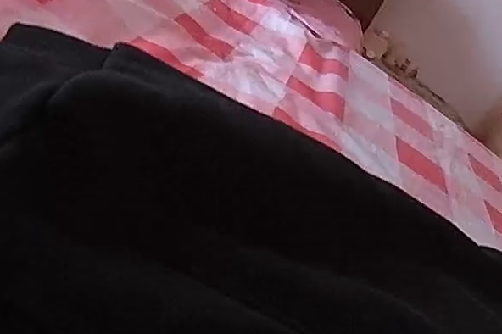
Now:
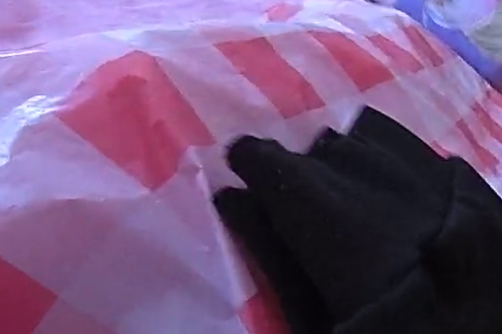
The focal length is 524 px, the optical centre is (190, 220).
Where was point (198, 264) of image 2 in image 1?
out of view
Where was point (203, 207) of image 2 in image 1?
out of view
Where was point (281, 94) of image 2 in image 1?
out of view
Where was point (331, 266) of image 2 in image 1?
out of view
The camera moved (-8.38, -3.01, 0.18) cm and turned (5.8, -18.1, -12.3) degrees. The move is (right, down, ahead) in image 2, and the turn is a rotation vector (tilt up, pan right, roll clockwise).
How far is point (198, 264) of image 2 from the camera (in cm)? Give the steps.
In image 1: out of view, so can't triangulate
Estimated depth: about 18.9 cm
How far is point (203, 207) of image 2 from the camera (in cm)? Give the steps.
In image 1: out of view, so can't triangulate
Estimated depth: about 19.4 cm
